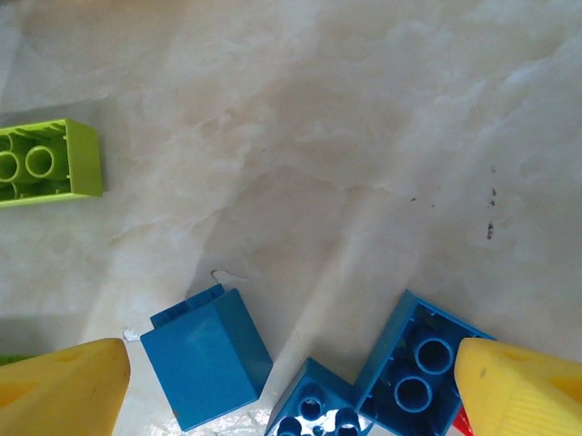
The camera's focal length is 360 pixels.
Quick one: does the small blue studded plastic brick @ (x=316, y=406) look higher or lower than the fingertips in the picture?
lower
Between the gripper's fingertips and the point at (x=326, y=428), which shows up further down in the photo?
the point at (x=326, y=428)
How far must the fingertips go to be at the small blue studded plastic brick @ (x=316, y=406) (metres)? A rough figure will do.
0.06
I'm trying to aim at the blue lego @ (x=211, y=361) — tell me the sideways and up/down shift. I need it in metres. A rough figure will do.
left: 0.03, down: 0.03
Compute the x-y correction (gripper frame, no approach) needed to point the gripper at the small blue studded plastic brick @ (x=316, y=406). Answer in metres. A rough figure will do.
right: 0.01, down: 0.05
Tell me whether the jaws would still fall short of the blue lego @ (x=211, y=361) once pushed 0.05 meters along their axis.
no
